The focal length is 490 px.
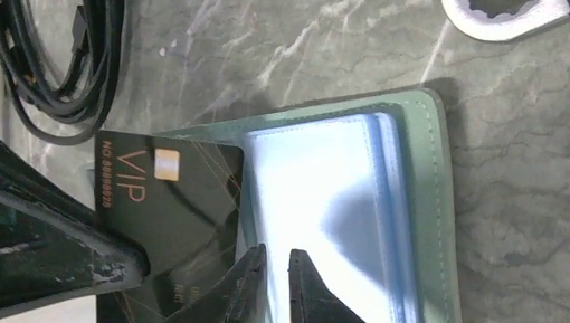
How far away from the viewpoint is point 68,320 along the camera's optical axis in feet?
1.037

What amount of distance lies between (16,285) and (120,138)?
68mm

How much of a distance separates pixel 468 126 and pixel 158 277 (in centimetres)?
12.8

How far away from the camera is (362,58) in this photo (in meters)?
0.149

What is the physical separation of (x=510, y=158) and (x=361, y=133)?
41 millimetres

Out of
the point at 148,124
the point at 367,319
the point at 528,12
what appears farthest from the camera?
the point at 148,124

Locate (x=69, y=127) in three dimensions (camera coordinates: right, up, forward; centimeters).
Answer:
(-14.1, 2.2, 32.3)

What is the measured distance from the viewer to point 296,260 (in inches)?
4.97

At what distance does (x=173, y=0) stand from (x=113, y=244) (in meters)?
0.107

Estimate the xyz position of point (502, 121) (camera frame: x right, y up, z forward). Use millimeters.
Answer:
(54, 10, 121)

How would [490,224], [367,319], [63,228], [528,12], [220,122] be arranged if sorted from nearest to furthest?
1. [528,12]
2. [490,224]
3. [367,319]
4. [63,228]
5. [220,122]

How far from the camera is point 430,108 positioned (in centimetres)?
13.3

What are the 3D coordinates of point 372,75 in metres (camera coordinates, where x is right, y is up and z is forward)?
(0.026, 0.026, 0.147)

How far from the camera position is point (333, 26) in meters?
0.155

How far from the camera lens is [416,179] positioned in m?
0.141

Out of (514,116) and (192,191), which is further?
(192,191)

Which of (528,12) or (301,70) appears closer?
(528,12)

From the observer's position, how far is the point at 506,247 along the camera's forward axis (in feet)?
0.409

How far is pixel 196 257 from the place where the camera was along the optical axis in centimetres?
18.6

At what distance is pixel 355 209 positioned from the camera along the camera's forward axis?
0.487 feet

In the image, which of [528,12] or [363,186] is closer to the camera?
[528,12]

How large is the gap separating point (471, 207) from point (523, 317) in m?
0.032

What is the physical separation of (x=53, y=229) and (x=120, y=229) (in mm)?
23
